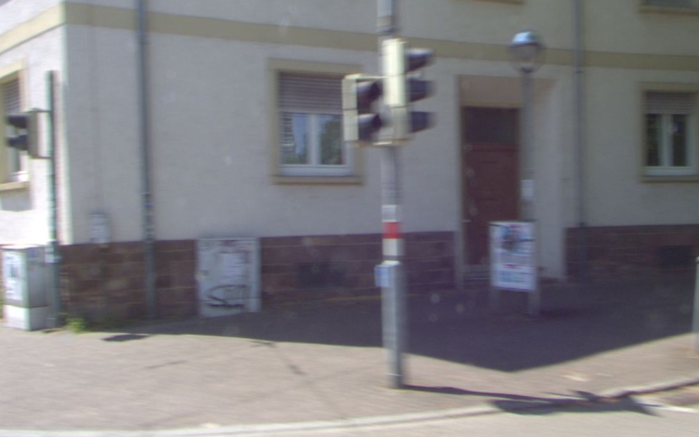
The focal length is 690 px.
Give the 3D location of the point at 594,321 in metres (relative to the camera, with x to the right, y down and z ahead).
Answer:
(3.17, 1.28, 8.70)

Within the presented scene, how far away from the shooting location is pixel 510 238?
9.08 metres

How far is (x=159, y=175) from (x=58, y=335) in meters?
2.40

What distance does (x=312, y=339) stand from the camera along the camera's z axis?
8.42 metres

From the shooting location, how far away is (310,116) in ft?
35.6

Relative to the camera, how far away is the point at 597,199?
12229mm

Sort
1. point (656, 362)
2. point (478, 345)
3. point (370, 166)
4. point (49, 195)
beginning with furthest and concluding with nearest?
point (370, 166), point (49, 195), point (478, 345), point (656, 362)

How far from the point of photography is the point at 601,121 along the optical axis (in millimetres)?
12248

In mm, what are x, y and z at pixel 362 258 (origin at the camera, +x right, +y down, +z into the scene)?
(224, 600, 10968)

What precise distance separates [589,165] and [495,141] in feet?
5.67

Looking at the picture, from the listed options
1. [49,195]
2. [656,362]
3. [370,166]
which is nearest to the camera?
[656,362]

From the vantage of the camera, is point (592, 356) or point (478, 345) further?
point (478, 345)

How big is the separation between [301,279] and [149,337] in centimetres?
268

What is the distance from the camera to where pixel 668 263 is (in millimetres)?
12540

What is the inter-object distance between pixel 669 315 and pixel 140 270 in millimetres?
7139

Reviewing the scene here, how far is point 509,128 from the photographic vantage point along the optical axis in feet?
42.8

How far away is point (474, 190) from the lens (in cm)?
1245

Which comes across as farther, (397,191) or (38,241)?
(397,191)

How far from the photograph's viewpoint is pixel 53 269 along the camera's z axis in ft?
30.9

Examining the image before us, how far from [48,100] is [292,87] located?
3.38m

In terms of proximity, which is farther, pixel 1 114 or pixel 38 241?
pixel 1 114

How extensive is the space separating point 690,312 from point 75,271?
8.17 metres

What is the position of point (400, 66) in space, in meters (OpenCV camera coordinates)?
(0.46, -1.28, 6.05)
